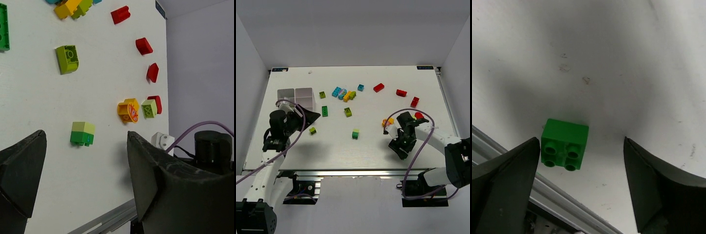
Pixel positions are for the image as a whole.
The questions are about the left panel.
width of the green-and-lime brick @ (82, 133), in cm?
That'd be about 4.3 centimetres.
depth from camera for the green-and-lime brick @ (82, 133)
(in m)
The green-and-lime brick @ (82, 133) sits about 0.373 metres away.
